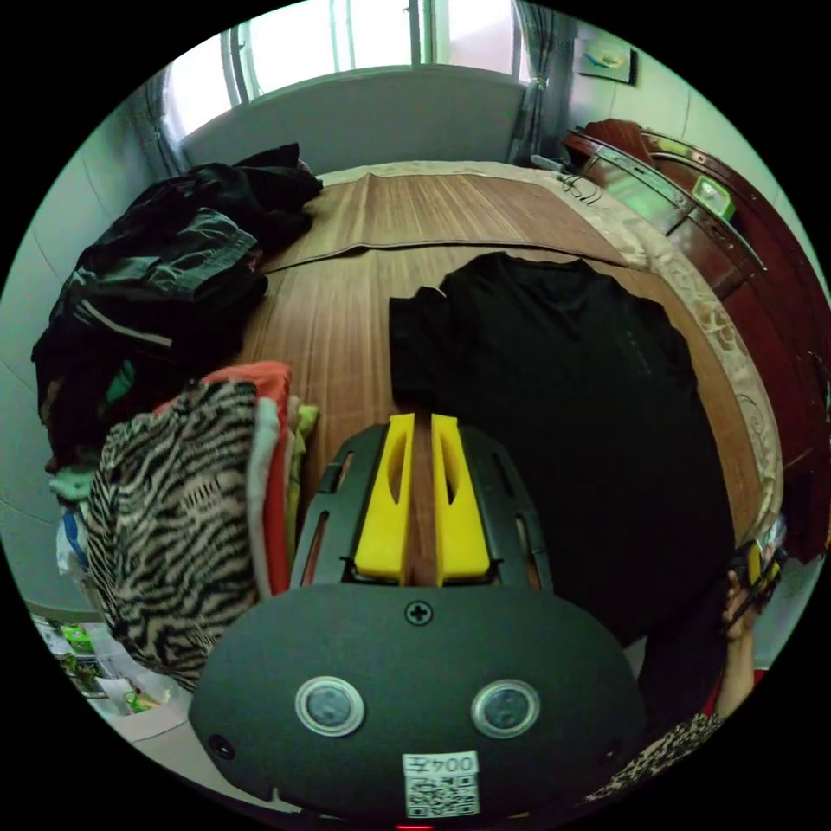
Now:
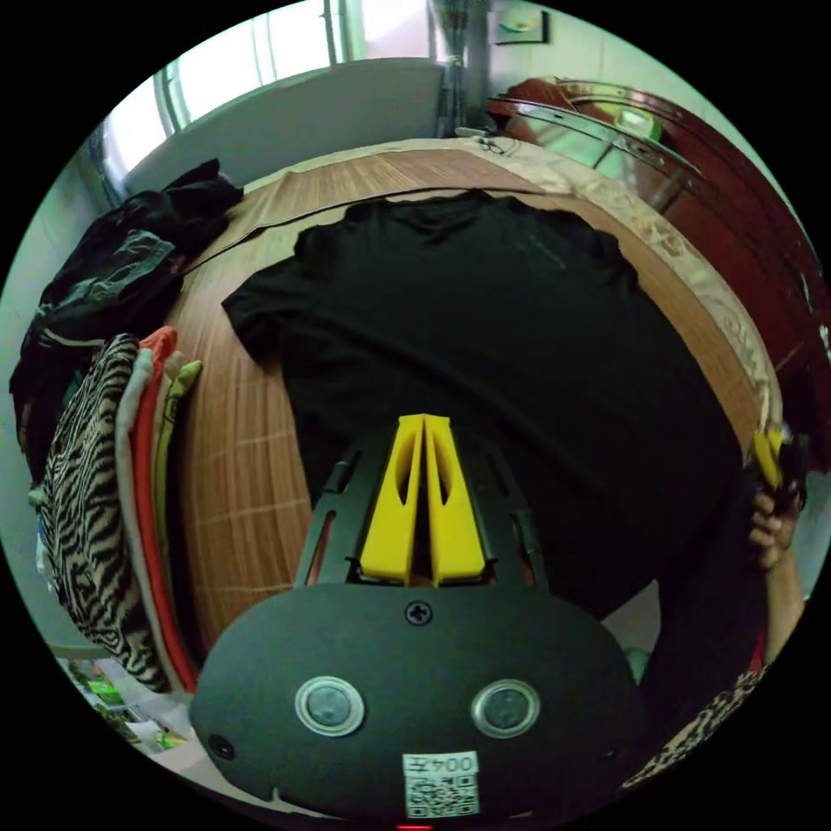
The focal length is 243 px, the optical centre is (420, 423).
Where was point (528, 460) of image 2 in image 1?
[609, 548]
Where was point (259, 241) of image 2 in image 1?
[362, 263]
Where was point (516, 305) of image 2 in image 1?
[617, 418]
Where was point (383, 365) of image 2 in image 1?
[528, 466]
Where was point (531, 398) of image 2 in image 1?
[618, 504]
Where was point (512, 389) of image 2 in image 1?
[609, 496]
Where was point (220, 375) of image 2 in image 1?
[350, 432]
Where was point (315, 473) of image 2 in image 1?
hidden
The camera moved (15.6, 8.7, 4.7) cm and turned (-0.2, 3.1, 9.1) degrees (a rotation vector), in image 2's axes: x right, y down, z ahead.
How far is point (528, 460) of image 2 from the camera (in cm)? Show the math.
Match in image 1: (609, 548)
Lens distortion: too large to triangulate
Estimated depth ≈ 19.5 cm
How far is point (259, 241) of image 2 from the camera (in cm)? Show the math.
Match in image 1: (362, 263)
Lens distortion: too large to triangulate
Estimated depth ≈ 36.3 cm
